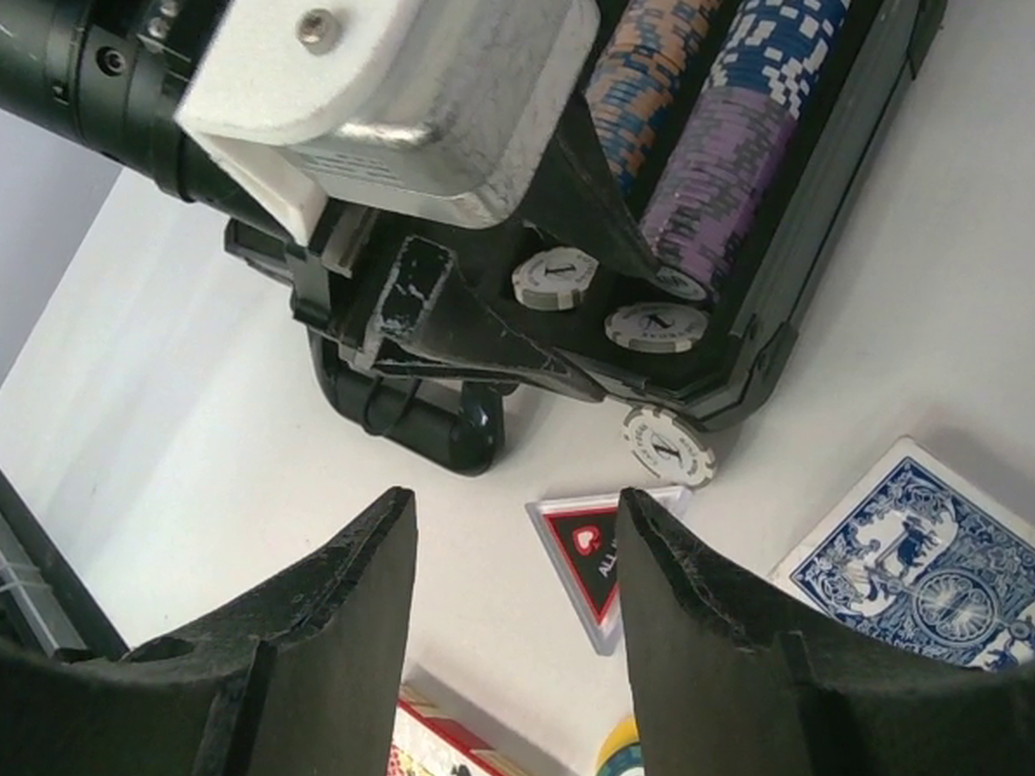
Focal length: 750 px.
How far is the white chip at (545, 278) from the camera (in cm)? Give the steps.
Actual size ~ 3.3 cm
Edges: (513, 278), (593, 278)
Size in pixels = 593 - 513 = 80 px
Distance from the camera = focal length * actual size / size in pixels = 750 * 3.3 / 80 = 30.9 cm
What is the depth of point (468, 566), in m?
0.338
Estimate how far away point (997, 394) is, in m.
0.248
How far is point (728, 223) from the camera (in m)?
0.255
